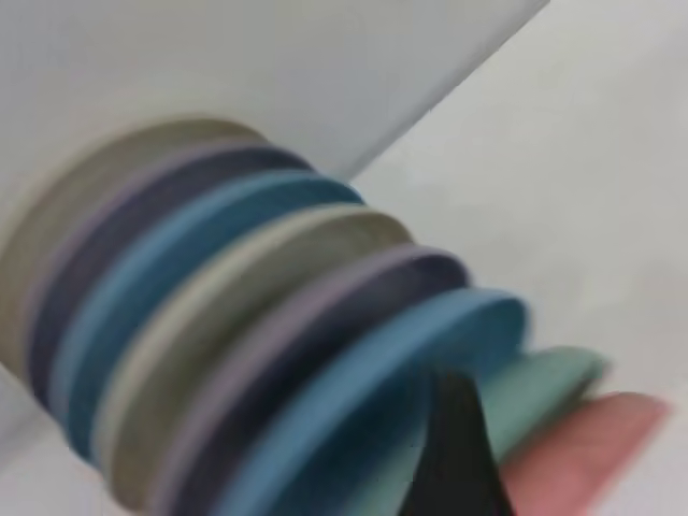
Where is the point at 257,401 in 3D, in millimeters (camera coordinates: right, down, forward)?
(-34, 49, 237)

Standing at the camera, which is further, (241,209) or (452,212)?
(452,212)

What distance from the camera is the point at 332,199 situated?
320 millimetres

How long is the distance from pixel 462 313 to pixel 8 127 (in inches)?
8.34

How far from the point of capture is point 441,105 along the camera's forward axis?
20.46 inches

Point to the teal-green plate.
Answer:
(536, 387)

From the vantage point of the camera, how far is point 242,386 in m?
0.234

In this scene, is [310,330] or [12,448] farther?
[12,448]

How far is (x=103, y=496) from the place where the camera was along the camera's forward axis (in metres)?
0.437

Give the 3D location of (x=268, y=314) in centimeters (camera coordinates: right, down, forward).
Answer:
(-3.3, 1.9, 25.8)

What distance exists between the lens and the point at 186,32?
321mm

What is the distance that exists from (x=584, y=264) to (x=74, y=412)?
0.332m

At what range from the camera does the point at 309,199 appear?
306 millimetres

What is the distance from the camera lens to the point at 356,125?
0.464 metres

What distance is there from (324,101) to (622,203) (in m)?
0.222

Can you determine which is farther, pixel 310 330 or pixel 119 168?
pixel 119 168

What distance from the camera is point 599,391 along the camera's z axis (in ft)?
1.369

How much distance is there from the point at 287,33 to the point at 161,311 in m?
0.182
